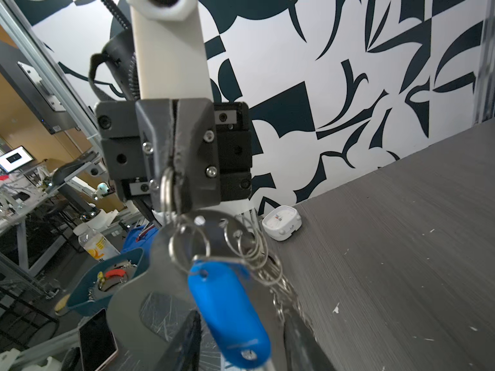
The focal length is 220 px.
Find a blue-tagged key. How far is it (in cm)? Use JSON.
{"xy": [224, 304], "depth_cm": 7.5}
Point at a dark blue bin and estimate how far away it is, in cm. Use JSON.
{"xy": [79, 304], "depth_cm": 61.2}
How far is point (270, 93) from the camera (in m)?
0.580
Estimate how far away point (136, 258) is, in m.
0.709
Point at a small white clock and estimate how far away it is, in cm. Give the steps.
Pixel: (282, 221)
Edge pixels: (268, 234), (296, 209)
Size in pixels = √((296 − 268)² + (234 − 209)²) = 38 px
True size ≈ 9.6 cm
Depth = focal length × true size ÷ size in pixels = 220 × 9.6 ÷ 38 = 55.6 cm
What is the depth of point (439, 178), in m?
0.522
